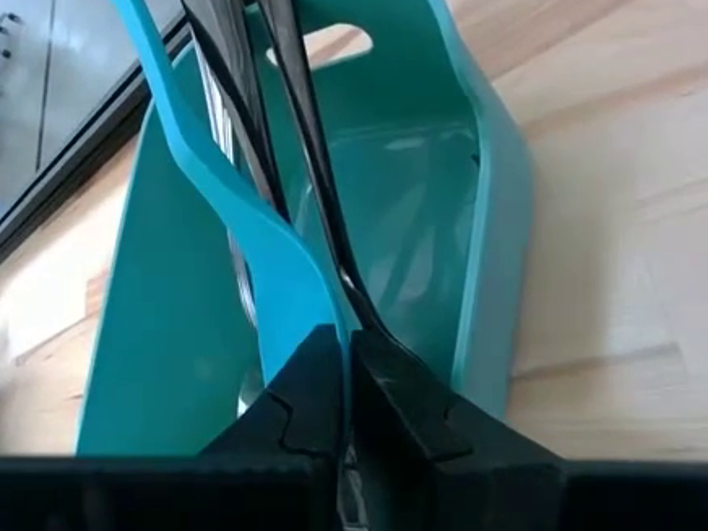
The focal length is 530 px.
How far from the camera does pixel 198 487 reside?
0.033 m

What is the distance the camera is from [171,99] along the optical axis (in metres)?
0.114

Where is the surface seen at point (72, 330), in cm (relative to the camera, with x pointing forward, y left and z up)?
(30.1, 17.0, -3.9)

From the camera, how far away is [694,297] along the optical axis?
111 mm

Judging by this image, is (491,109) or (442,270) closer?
(491,109)

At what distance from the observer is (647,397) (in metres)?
0.113

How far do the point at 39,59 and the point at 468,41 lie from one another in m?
4.289

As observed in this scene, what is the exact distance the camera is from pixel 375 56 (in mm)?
128

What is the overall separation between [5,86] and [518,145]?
4.995 metres

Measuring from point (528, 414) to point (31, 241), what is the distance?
0.381 metres

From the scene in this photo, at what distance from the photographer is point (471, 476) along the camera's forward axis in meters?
0.051

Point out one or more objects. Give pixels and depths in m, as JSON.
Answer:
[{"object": "teal spatula", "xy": [218, 179], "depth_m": 0.113}]

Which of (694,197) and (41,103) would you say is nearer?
(694,197)

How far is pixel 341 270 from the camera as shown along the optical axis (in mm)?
122

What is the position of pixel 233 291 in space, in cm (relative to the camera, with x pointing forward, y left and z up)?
(17.0, 4.0, -0.8)

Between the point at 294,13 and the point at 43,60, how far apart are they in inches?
166.04

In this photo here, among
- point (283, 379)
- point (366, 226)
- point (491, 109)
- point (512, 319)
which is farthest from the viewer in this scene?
point (366, 226)

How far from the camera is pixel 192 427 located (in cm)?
15.9
